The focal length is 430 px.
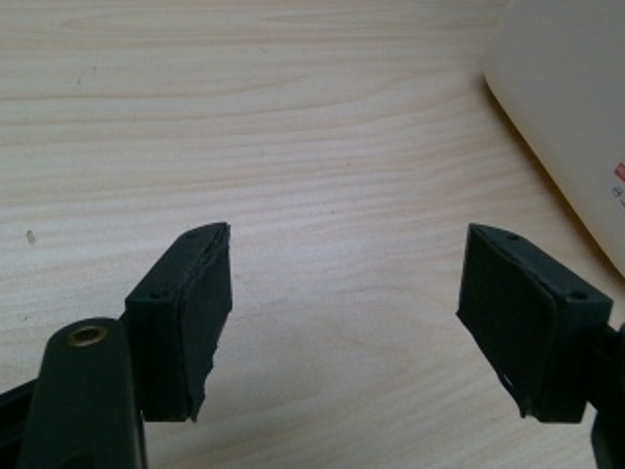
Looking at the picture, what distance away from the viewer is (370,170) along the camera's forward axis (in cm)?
18.6

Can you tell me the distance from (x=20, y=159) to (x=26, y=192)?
1.6cm

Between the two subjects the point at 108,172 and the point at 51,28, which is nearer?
the point at 108,172

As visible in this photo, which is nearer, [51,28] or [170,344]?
[170,344]

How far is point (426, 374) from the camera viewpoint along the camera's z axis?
0.466 feet

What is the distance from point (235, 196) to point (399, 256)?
0.068m

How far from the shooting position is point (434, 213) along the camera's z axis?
0.180m

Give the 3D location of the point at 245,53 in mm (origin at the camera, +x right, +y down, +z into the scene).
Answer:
(-34, -91, 212)

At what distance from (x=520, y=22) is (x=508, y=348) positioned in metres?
0.171

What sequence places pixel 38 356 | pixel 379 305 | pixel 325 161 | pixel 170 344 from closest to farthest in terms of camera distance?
pixel 170 344
pixel 38 356
pixel 379 305
pixel 325 161

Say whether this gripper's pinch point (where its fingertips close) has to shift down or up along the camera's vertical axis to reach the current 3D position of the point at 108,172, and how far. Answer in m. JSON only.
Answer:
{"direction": "up", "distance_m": 0.031}

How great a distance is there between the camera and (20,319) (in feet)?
0.419

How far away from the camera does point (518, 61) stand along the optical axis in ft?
0.648

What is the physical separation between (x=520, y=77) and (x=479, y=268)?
5.68 inches

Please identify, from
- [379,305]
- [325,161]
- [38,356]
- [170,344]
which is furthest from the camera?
[325,161]

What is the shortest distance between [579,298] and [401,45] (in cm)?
20.6

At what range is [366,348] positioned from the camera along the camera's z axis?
14.3cm

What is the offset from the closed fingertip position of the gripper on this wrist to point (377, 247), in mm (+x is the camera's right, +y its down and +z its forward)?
(16, -3, 52)

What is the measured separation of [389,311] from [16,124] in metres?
0.161

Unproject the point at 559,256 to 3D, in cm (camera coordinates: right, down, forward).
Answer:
(10.6, 1.0, 18.0)

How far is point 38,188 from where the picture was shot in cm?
15.2

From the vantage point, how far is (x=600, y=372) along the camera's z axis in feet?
0.222

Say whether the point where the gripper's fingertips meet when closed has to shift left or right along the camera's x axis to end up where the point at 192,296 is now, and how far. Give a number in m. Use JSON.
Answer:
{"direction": "left", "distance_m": 0.031}

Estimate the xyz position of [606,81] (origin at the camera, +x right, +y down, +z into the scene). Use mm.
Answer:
(111, -58, 158)

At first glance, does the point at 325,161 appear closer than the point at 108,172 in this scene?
No

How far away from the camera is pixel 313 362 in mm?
137

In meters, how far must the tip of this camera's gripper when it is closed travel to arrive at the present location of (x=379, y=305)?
0.045
